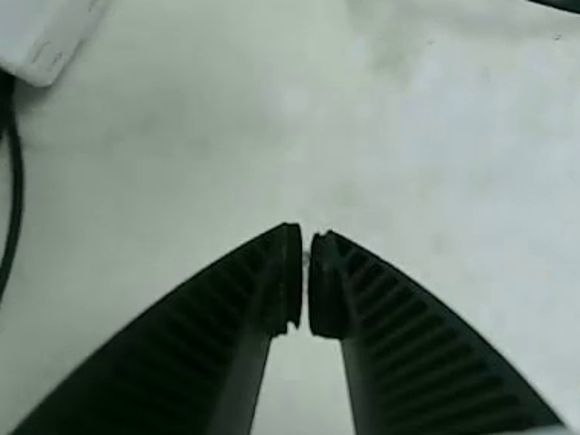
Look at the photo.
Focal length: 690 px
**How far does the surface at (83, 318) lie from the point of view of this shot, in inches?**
The depth is 8.7 in.

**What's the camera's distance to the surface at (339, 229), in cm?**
I'd estimate 20.6 cm.

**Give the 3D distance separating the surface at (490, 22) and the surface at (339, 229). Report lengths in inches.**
That's roughly 3.0 in.

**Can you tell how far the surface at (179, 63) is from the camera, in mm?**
It's about 212 mm away.

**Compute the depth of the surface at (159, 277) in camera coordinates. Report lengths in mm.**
Approximately 217 mm.

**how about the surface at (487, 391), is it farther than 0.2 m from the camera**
No.

